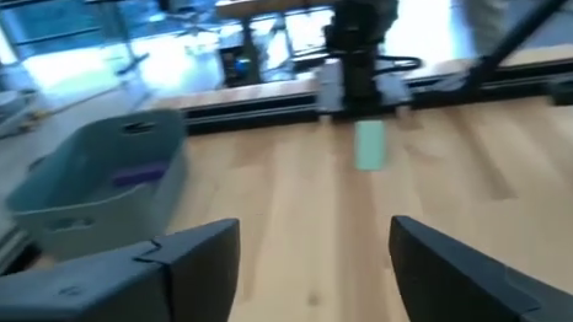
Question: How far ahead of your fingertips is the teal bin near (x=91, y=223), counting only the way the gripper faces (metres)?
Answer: Estimated 0.219 metres.

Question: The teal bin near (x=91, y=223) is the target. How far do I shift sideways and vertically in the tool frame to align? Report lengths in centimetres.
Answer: You'd move 17.6 centimetres left and 11.3 centimetres down.

